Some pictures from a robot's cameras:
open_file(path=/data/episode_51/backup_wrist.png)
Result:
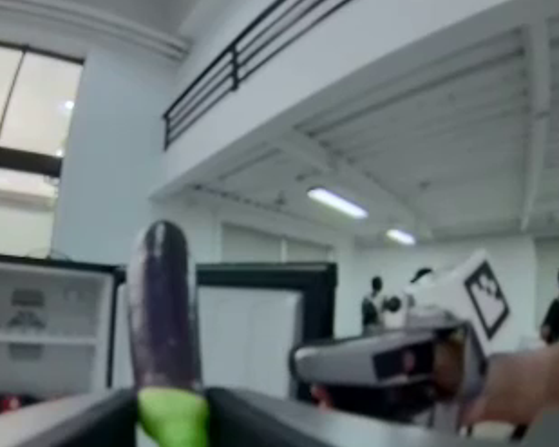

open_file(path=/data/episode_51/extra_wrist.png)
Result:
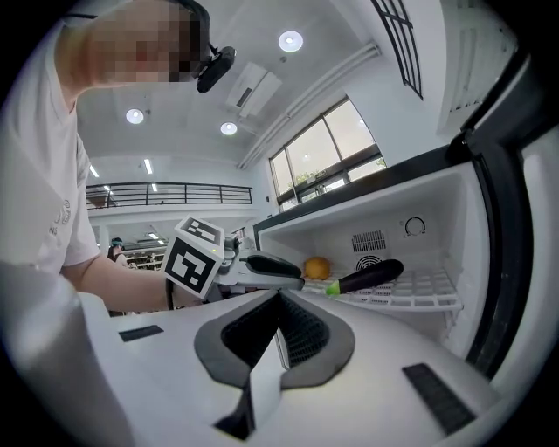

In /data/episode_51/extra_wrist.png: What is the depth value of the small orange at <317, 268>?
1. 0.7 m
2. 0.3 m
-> 2
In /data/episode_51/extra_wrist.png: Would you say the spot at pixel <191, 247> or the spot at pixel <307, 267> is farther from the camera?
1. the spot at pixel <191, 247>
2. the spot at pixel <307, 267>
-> 2
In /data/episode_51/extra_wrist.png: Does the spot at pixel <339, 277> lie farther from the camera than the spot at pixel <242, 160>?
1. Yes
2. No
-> 2
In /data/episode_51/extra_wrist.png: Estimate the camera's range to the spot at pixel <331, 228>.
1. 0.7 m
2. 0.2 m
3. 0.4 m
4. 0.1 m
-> 3
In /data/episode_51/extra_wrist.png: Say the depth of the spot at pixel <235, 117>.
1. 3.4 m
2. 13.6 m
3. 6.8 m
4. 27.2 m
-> 1
